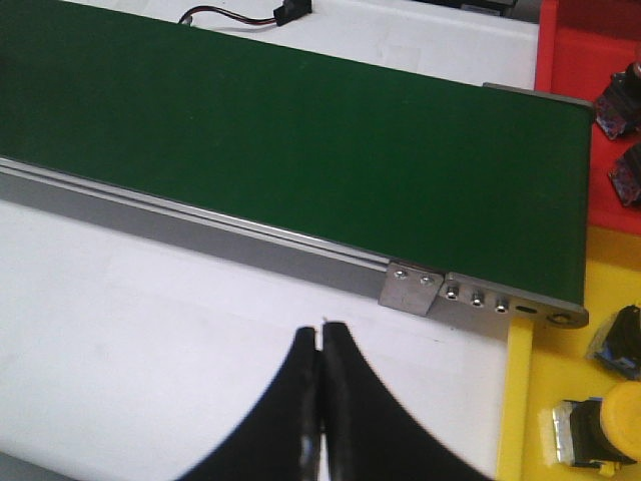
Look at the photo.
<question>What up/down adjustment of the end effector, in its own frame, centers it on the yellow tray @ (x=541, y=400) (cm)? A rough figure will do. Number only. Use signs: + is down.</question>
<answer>14</answer>
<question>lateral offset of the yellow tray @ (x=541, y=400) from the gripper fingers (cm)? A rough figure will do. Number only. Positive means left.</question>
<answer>-14</answer>
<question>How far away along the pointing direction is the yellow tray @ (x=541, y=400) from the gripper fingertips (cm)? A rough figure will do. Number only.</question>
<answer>16</answer>
